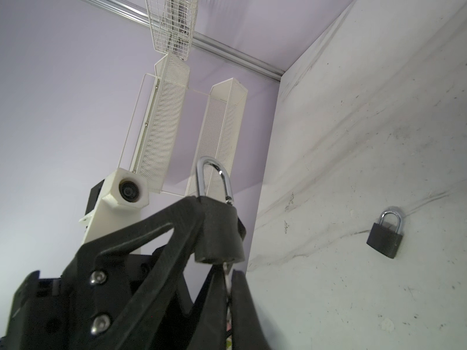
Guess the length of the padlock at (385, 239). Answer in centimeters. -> around 5.2 centimeters
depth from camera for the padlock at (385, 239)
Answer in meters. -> 0.235 meters or so.
